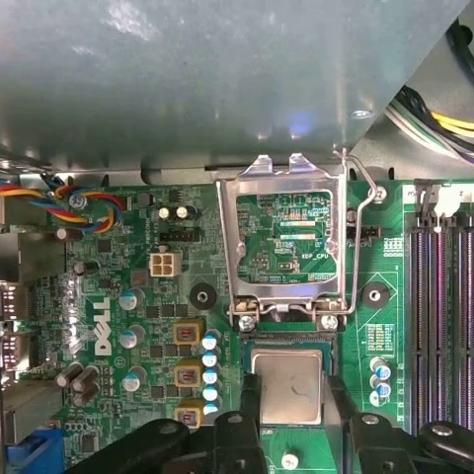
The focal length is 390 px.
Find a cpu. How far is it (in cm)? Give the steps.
Position in the image: (289, 381)
Opposite edges: (286, 349), (286, 424)
Apparent size = 424 - 349 = 75 px
Physical size ~ 3.2 cm
Depth = focal length * physical size / apparent size = 390 * 3.2 / 75 = 16.6 cm
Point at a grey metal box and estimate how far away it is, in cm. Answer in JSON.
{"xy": [197, 69], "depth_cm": 7.1}
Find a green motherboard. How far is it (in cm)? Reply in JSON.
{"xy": [129, 257], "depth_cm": 17.3}
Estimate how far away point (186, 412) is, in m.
0.167
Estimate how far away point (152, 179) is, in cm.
18.0
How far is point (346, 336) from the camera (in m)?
0.170
